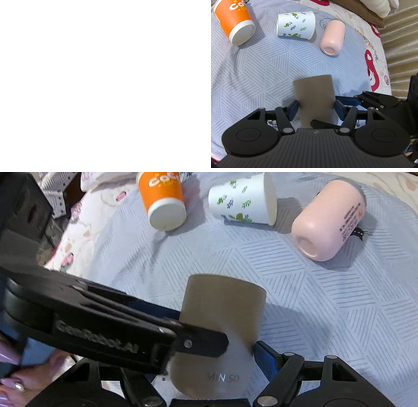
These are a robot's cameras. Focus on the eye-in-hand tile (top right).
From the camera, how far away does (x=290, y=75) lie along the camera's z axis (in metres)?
0.206

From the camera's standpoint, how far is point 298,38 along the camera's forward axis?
0.752ft

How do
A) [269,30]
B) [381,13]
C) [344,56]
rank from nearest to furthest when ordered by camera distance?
[269,30] → [344,56] → [381,13]

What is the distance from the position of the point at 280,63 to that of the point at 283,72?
20mm

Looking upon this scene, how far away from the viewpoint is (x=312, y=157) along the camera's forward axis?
3.8 centimetres

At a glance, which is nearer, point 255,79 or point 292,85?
point 255,79

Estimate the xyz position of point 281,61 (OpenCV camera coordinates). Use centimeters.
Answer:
(-7.6, -4.0, 20.1)

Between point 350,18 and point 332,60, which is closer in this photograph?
point 332,60

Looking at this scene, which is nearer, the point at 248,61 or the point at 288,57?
the point at 248,61

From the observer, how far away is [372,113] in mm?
82

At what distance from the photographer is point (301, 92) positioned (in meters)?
0.140

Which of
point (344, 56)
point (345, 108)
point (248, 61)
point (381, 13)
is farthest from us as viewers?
point (381, 13)

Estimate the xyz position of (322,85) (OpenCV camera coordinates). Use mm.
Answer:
(9, 8, 137)

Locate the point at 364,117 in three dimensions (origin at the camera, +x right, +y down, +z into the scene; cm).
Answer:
(5.1, 4.0, 8.7)

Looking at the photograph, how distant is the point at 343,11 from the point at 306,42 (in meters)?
0.356

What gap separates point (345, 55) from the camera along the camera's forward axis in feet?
1.012

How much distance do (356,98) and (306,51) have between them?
6.34 inches

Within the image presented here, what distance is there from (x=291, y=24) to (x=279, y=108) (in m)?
0.163

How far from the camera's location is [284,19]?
0.533 feet

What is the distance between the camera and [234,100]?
135 millimetres

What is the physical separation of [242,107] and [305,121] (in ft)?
0.421

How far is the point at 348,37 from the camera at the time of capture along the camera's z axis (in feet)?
1.128

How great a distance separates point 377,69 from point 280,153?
612 mm
